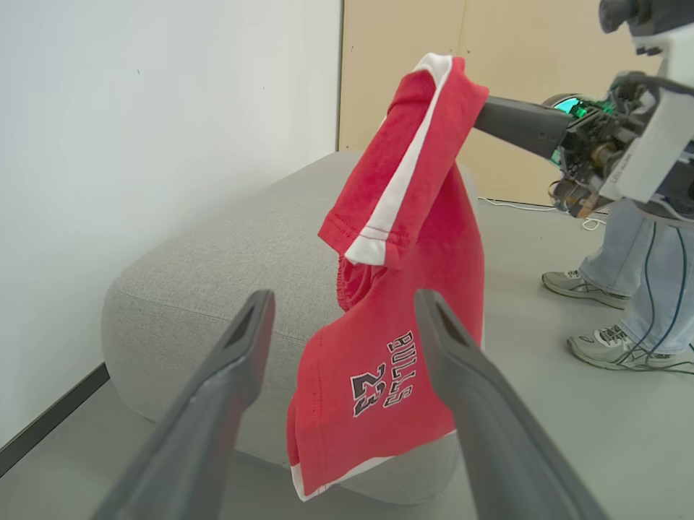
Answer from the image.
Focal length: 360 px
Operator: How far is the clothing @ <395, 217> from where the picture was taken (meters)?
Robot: 0.17 m
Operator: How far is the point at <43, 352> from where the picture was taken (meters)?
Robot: 0.63 m
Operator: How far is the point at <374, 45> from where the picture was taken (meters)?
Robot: 1.66 m
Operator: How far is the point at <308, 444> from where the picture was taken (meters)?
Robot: 0.24 m
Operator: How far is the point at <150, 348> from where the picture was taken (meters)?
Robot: 0.48 m
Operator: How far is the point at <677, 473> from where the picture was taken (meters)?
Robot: 0.62 m
